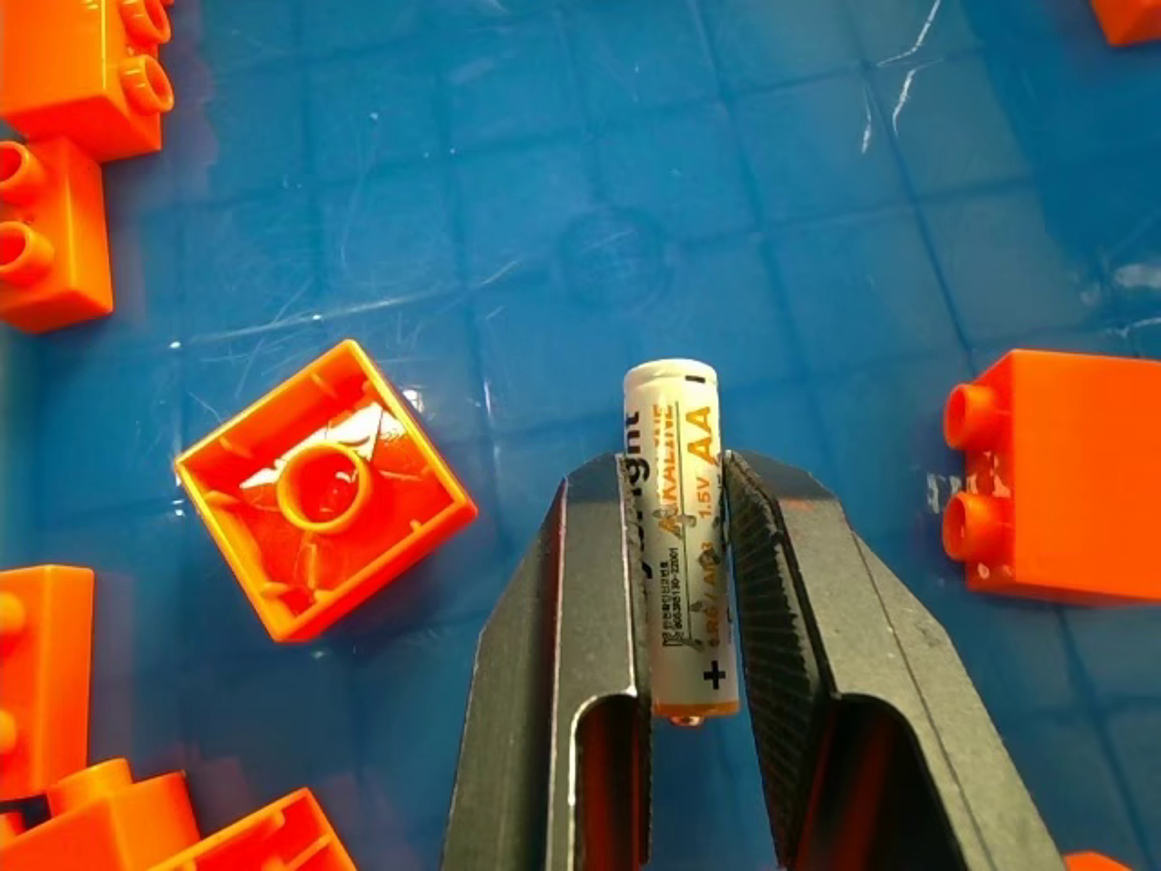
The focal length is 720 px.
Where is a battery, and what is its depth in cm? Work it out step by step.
Position in the image: (672, 394)
Edge pixels: (666, 359), (691, 723)
Span in pixels = √((691 − 666)² + (723 − 359)²) = 365 px
Physical span ≈ 5.0 cm
Distance = focal length × physical span ÷ span in pixels = 720 × 5.0 ÷ 365 = 9.9 cm
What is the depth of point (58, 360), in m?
0.140
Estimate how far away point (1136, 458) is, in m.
0.103
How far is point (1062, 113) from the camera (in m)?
0.142
